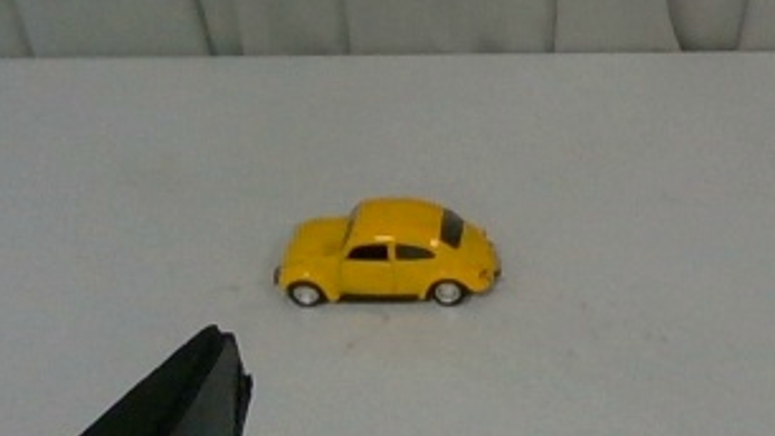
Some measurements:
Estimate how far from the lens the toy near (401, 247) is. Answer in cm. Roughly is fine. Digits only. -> 46
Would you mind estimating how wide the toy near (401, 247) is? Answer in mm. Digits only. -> 46
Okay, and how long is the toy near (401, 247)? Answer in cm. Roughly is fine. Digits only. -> 10
